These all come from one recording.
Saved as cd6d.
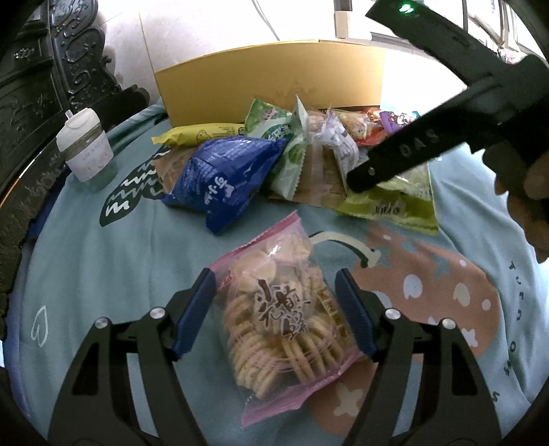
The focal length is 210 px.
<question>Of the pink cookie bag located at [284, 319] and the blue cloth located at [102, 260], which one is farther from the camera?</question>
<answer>blue cloth</answer>
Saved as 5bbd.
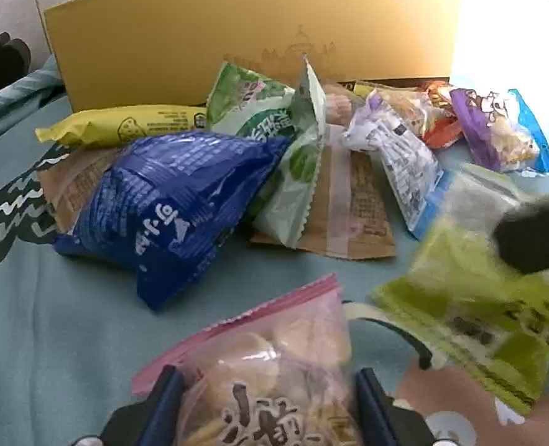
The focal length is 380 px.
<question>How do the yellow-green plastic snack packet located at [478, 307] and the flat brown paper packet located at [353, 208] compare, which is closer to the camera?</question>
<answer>yellow-green plastic snack packet</answer>
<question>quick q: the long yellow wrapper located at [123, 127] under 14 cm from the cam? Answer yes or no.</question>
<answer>no</answer>
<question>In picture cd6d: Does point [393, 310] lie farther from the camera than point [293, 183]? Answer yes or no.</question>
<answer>no</answer>
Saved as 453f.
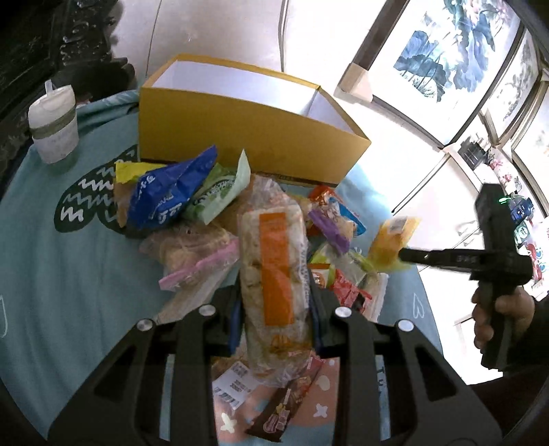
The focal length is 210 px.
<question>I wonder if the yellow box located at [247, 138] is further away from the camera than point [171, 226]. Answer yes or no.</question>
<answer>yes</answer>
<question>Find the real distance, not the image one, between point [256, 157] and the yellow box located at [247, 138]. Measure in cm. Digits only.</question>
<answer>3.6</answer>
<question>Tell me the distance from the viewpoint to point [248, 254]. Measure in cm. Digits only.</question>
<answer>9.0</answer>
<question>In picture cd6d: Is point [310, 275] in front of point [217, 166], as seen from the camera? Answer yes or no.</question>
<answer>yes</answer>
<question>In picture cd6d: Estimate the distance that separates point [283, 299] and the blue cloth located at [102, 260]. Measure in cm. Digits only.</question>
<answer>17.8</answer>
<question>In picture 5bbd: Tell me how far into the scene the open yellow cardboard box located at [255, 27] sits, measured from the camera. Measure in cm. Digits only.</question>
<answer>24.3</answer>
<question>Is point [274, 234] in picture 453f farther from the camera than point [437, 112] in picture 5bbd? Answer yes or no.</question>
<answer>no</answer>
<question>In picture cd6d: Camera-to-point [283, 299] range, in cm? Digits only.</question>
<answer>9.7</answer>
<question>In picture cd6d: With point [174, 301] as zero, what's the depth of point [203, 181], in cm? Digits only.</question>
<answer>5.9</answer>
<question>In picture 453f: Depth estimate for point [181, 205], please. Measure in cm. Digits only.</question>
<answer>16.2</answer>
